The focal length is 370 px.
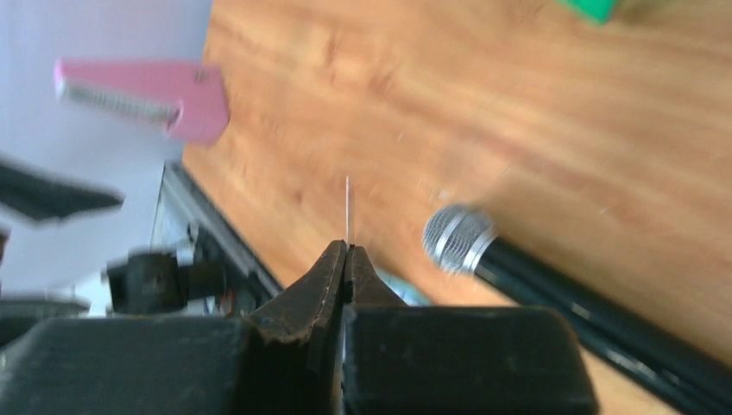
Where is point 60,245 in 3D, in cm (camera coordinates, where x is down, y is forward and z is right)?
(7.4, 68.4, -56.3)

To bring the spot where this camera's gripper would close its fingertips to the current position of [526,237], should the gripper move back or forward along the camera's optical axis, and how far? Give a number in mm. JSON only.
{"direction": "forward", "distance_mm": 116}

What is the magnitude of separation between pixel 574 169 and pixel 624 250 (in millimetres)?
58

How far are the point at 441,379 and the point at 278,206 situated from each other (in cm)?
45.9

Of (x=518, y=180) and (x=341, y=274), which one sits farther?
(x=518, y=180)

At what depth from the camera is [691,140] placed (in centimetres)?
20.3

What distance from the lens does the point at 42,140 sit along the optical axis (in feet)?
1.926

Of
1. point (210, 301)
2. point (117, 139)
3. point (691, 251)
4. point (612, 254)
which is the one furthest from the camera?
point (117, 139)

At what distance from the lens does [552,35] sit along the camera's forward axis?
0.821 ft

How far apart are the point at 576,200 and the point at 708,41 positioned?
10.6 cm

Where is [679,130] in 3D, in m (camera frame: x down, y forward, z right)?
(-0.042, 0.206, 0.179)

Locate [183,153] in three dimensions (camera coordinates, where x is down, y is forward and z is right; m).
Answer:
(-0.095, 0.679, -0.329)

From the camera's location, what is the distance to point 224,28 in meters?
0.564

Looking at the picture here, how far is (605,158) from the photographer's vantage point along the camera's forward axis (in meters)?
0.231

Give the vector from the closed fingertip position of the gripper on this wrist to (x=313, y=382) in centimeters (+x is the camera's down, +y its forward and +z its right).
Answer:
(1.0, -9.2, -0.2)

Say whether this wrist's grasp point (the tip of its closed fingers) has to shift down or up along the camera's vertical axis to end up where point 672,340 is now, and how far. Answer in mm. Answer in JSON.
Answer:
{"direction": "down", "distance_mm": 52}

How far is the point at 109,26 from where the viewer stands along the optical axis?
56.6 cm

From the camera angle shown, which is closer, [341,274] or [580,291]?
[341,274]

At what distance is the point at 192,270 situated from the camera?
521 mm

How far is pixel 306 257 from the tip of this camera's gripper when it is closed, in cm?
29.9

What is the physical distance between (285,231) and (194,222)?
263 mm

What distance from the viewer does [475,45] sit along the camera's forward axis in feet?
0.946

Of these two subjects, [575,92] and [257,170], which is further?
[257,170]

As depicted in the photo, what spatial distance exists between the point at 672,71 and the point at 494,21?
121 mm

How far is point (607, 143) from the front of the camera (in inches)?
9.06

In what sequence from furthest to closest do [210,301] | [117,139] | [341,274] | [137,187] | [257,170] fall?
[137,187] → [117,139] → [210,301] → [257,170] → [341,274]

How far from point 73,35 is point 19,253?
1.287 feet
